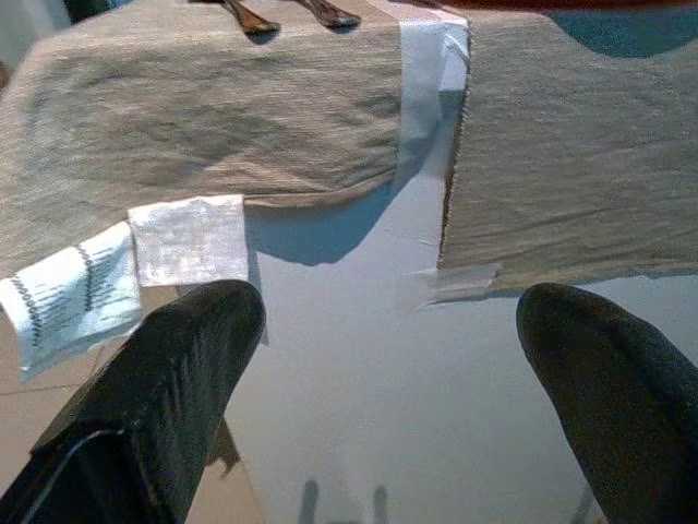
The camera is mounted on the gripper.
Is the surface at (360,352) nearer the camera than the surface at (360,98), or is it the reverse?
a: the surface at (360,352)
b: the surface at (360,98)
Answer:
b
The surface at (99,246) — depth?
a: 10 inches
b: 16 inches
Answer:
a
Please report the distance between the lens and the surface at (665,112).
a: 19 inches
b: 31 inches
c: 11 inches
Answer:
c
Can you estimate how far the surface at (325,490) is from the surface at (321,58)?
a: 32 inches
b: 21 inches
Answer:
b
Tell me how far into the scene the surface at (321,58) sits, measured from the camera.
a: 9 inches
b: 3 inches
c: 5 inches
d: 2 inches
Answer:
a
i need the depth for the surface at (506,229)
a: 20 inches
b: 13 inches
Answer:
b
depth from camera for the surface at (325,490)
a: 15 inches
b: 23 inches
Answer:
b
